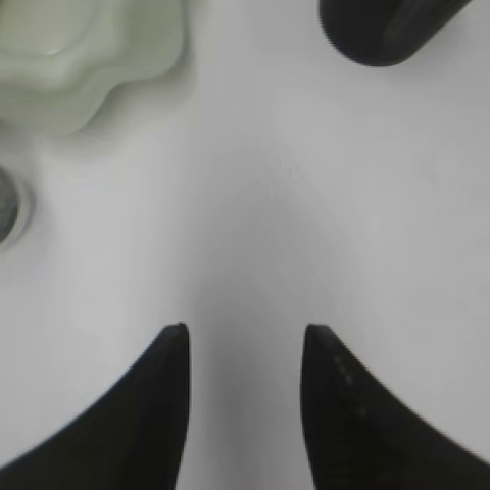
<question>In what sideways direction, relative to this photo, does the plate at [61, 61] have to be moved to line up with the gripper? Answer in JSON.</question>
<answer>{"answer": "right"}</answer>
<question>Imagine someone sliding the plate at [61, 61] over to the pen holder at [387, 25]. Right or left, in the image? Answer in JSON.</question>
<answer>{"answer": "right"}</answer>
<question>Gripper should back off from the plate at [61, 61]. Down or up in the image? Answer in JSON.</question>
<answer>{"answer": "down"}</answer>
